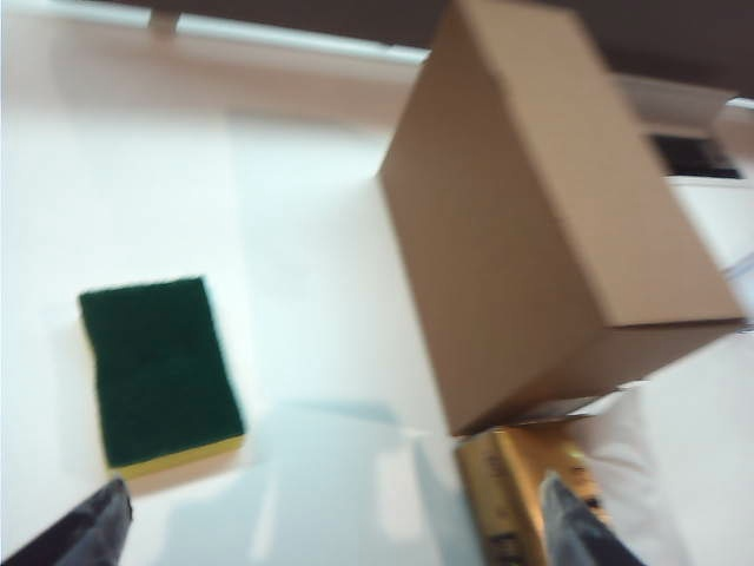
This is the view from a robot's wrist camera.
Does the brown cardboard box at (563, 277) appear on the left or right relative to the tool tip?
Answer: Right.
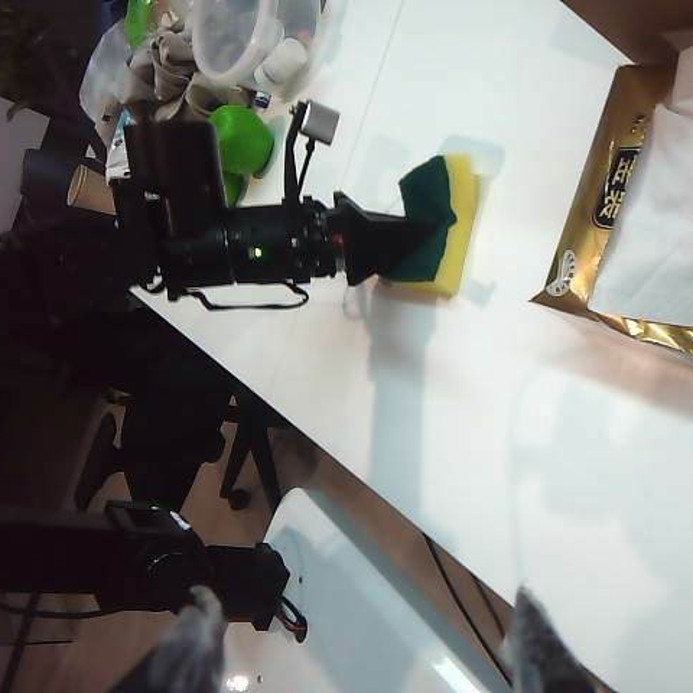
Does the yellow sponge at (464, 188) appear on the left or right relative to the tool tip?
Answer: Right.
